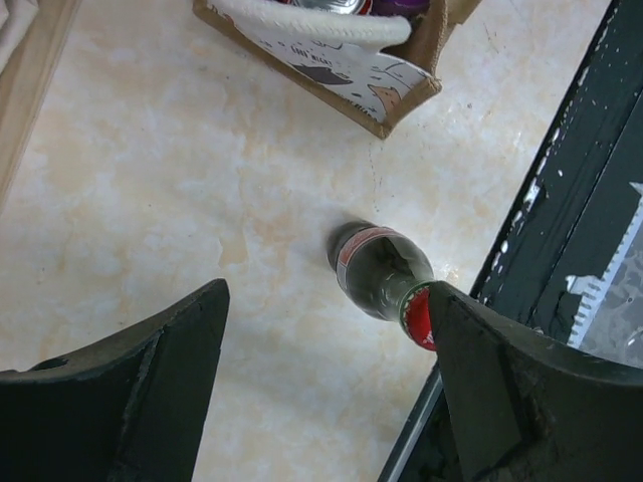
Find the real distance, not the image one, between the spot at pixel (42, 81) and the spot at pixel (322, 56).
about 10.8 inches
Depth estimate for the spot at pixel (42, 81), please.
about 14.1 inches
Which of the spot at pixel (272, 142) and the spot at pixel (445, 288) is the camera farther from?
the spot at pixel (272, 142)
